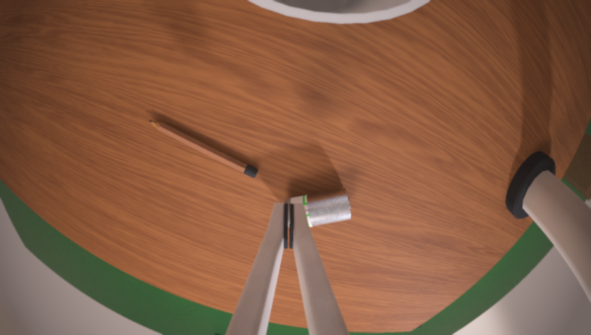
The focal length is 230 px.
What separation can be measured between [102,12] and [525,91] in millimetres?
391

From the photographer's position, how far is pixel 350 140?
0.555 feet

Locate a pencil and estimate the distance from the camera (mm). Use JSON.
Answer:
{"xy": [205, 149], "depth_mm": 166}

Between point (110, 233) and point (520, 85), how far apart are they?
50.6 centimetres

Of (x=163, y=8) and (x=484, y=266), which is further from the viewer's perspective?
(x=484, y=266)

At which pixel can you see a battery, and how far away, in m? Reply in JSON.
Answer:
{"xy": [324, 206], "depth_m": 0.171}

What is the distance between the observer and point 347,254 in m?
0.232

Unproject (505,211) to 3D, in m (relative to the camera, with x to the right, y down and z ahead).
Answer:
(0.273, 0.058, 0.208)

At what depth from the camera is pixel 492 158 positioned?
17.3 cm

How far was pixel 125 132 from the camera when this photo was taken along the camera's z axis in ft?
0.545

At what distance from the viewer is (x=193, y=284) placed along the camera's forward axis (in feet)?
0.901

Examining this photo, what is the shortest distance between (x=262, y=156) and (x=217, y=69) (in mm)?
74

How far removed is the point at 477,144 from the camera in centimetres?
16.6

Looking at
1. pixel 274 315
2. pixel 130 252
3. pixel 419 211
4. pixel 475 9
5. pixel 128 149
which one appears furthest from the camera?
pixel 274 315

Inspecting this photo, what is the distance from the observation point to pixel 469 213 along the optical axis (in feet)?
0.678

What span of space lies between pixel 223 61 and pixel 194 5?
4.8cm

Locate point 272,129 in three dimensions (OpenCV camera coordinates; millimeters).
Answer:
(-17, -28, 166)

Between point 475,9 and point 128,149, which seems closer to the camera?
point 475,9

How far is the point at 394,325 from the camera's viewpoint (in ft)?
1.144
